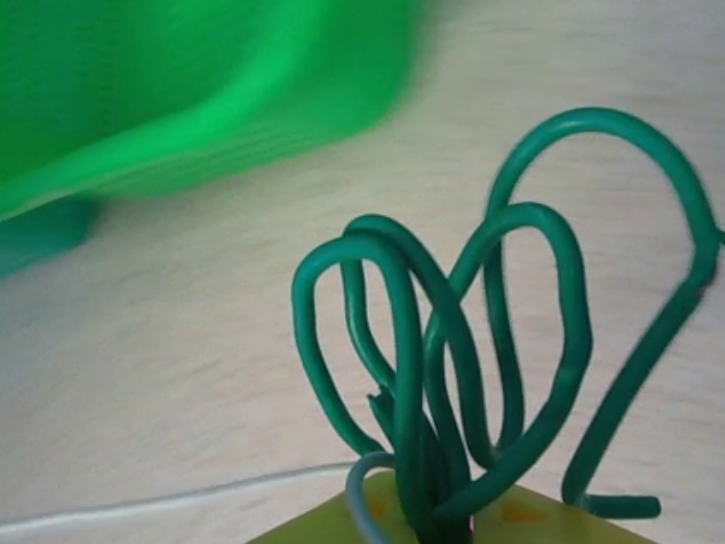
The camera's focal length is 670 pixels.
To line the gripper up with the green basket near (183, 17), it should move 15.5 cm to the left and 2.9 cm up.
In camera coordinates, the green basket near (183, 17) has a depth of 39.1 cm.
